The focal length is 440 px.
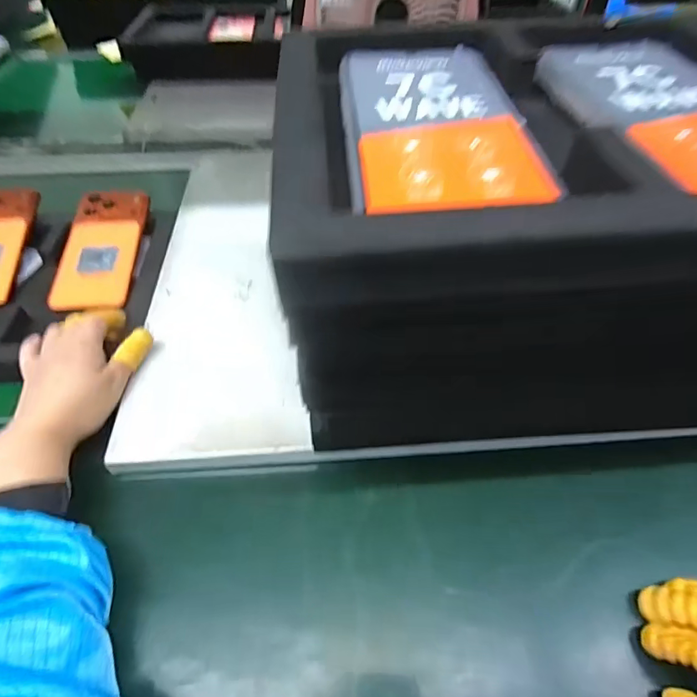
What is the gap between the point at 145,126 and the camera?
0.674 meters

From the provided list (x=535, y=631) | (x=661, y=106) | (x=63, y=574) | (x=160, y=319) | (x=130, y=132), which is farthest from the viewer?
(x=130, y=132)

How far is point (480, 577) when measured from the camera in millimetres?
293

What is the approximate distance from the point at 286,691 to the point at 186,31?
3.151 ft

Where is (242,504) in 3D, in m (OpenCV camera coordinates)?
(-0.079, 0.116, 0.331)

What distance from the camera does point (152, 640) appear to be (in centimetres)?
26.7

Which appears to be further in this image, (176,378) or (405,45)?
(176,378)

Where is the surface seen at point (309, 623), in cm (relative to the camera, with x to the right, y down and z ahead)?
(-2.5, 17.3, 28.0)

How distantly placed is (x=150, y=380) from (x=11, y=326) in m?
0.157

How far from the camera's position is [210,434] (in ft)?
1.100

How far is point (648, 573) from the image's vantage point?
0.968 ft

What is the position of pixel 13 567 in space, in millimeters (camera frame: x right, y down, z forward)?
(-169, 110, 224)

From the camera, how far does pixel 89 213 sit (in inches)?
19.39

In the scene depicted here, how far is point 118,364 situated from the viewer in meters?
0.350

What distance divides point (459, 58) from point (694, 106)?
117 mm

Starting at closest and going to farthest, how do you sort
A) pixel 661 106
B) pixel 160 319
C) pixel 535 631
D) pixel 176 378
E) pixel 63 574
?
1. pixel 661 106
2. pixel 63 574
3. pixel 535 631
4. pixel 176 378
5. pixel 160 319

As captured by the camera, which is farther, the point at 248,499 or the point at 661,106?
the point at 248,499

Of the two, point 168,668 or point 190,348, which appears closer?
point 168,668

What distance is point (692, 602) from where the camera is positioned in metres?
0.253

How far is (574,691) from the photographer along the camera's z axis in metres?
0.255

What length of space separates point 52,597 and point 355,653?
170 mm

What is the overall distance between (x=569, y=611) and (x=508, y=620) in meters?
0.040

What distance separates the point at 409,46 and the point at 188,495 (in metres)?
0.329
